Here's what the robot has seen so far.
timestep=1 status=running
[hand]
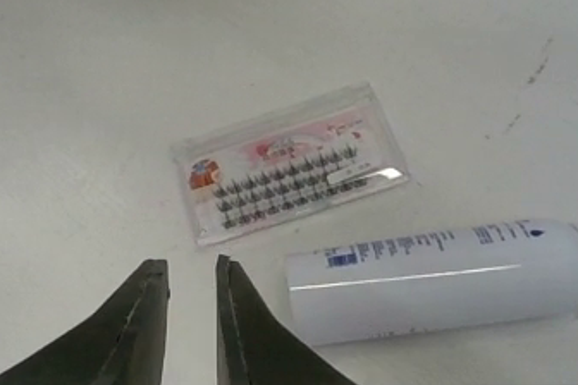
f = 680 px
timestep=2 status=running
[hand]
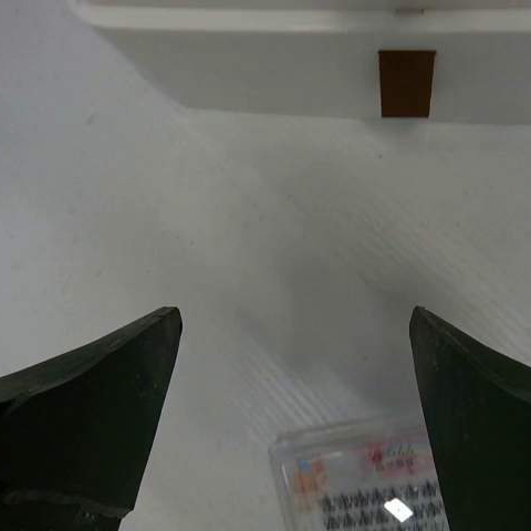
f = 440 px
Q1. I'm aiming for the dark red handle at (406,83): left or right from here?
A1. right

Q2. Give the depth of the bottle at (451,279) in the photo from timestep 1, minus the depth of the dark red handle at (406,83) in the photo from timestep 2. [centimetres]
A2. 12.5 cm

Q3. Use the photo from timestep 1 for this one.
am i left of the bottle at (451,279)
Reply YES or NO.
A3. YES

